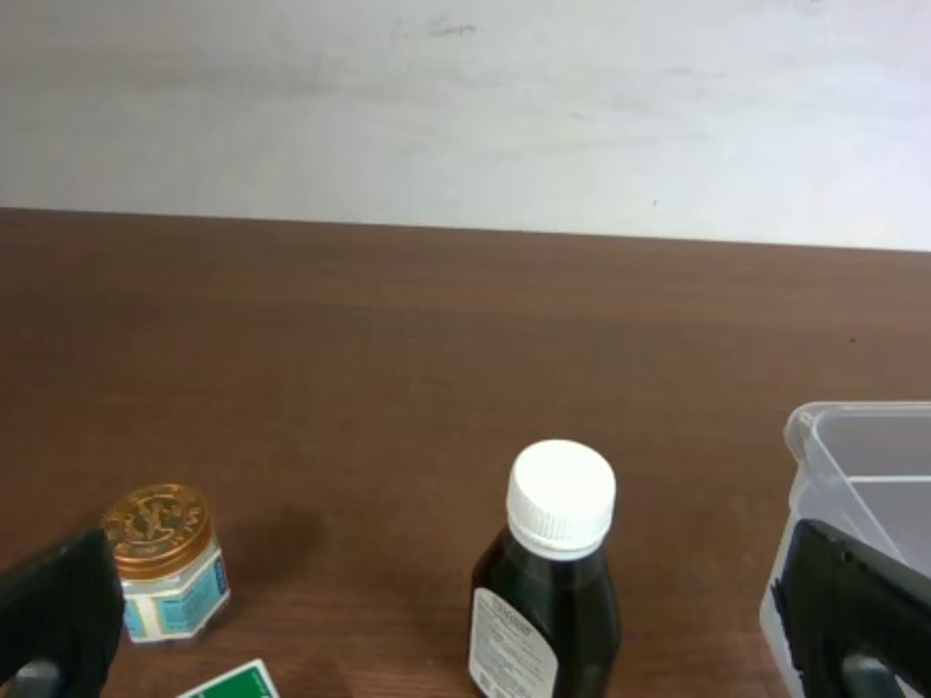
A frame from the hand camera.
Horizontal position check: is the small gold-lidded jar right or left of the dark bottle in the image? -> left
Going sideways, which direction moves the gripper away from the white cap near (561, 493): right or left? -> left
